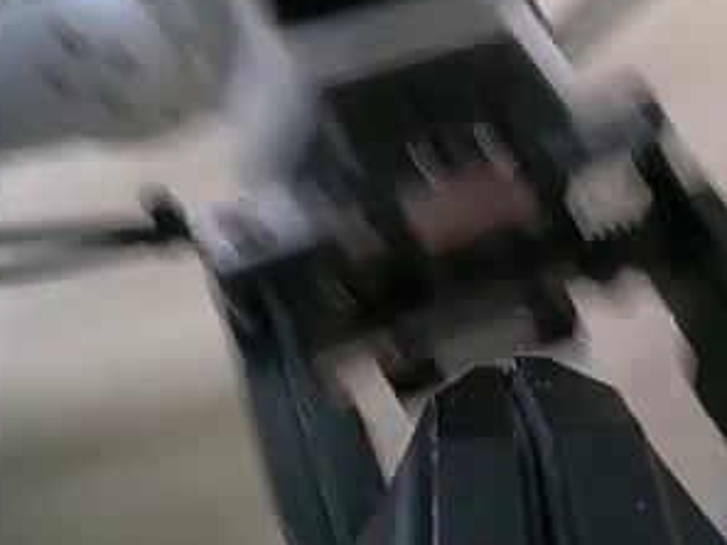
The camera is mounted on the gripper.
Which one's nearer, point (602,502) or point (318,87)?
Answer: Checking point (602,502) against point (318,87), the one with less depth is point (602,502).
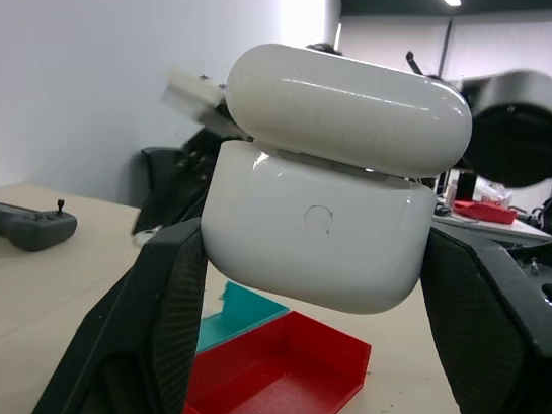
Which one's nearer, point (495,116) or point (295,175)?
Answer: Checking point (495,116) against point (295,175), the one with less depth is point (295,175).
